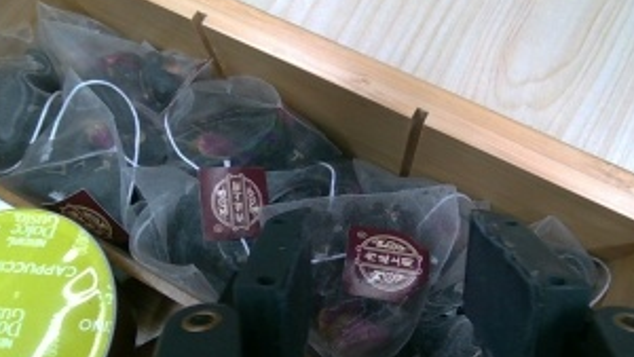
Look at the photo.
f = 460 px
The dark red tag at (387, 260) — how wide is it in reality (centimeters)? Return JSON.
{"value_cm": 2.0}

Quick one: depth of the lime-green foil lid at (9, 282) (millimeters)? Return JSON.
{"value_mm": 100}

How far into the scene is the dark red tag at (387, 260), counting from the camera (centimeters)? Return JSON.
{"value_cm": 11.2}

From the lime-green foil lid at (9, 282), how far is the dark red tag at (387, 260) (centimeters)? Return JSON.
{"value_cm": 8.5}

